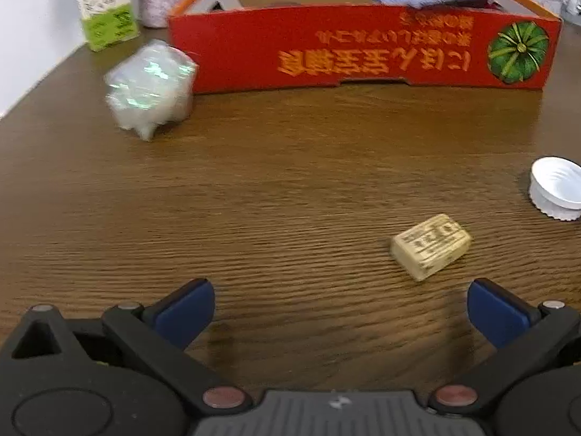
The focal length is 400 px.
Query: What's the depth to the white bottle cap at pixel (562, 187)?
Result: Looks like 19.6 cm.
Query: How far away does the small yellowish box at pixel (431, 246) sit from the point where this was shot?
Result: Approximately 17.0 cm.
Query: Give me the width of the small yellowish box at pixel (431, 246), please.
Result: Roughly 2.4 cm.
